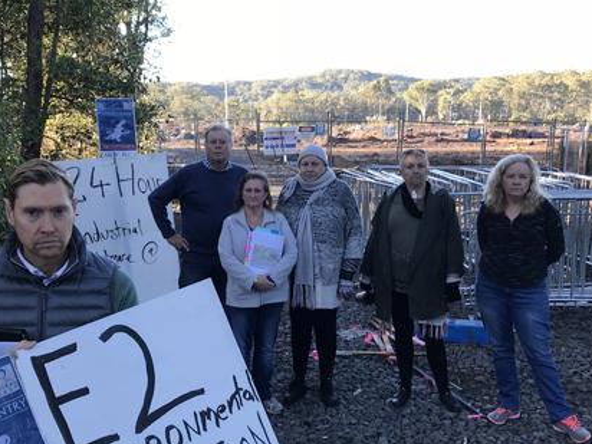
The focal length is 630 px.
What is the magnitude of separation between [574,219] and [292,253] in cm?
405

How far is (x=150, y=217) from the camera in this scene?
236 inches

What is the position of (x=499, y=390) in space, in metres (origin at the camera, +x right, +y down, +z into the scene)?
(1.44, 1.20, 4.46)

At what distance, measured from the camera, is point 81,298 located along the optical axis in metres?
1.93

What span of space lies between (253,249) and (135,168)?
7.51 ft

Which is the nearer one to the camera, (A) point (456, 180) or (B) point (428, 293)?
(B) point (428, 293)

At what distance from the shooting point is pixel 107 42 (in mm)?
8890

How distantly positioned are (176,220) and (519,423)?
7.42 meters

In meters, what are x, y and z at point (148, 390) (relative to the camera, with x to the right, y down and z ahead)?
(-0.50, 0.57, 2.07)

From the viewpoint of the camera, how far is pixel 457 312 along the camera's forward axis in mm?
6808

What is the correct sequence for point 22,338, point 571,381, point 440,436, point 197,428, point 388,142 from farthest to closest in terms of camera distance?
1. point 388,142
2. point 571,381
3. point 440,436
4. point 197,428
5. point 22,338

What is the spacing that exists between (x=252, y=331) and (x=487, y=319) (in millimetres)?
1588

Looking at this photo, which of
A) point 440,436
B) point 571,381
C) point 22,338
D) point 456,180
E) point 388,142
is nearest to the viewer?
point 22,338

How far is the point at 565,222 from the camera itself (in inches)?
276

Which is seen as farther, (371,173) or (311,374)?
(371,173)

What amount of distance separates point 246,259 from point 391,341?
2.24 meters

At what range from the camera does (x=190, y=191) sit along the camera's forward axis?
4.40m

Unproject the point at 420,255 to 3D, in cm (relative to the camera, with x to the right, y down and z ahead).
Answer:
(83, 22, 421)

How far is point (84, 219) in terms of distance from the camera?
5.61m

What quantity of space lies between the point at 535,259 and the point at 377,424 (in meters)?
1.51

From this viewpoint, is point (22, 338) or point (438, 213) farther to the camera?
point (438, 213)

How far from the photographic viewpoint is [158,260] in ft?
19.7

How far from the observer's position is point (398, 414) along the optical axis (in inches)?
173
